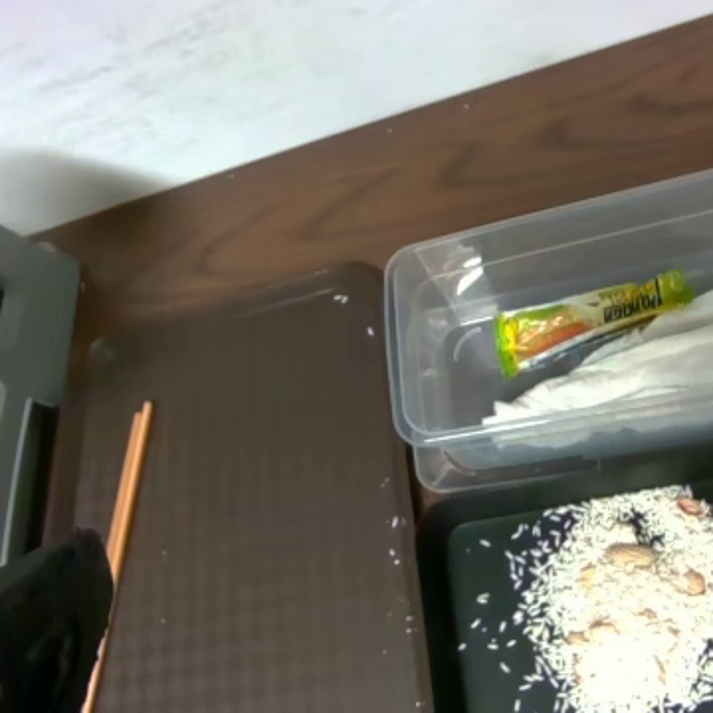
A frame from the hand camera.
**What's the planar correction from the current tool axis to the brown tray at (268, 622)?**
0.103m to the left and 0.275m down

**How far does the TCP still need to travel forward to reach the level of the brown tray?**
0.246m

